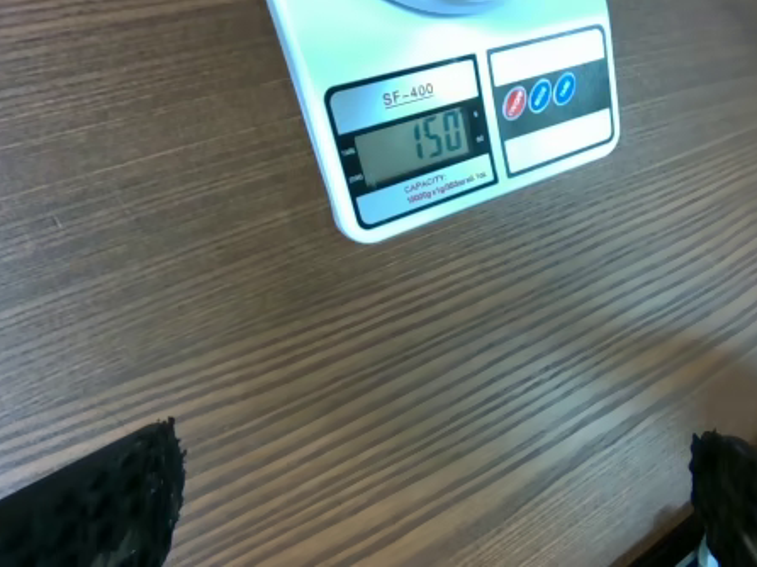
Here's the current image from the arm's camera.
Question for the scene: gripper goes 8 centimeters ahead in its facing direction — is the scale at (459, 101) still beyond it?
Yep.
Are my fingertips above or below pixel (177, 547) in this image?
Above.
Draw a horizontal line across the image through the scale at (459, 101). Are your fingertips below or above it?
Below.
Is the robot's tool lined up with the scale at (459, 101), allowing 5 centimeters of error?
Yep.
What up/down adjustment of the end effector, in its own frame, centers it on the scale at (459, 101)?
Up 3.3 centimeters.
